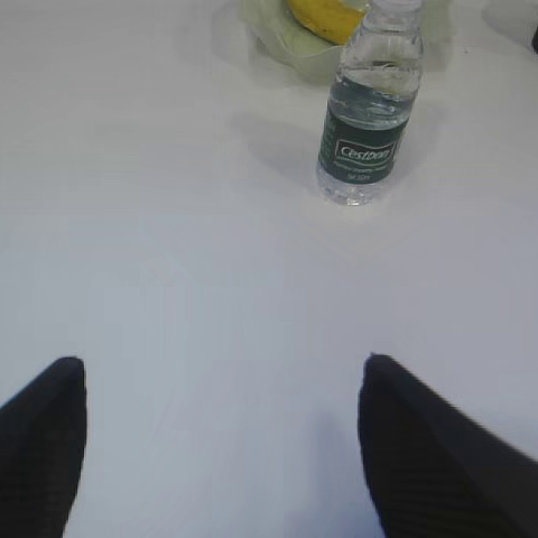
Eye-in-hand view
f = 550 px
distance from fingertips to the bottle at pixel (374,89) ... 30 cm
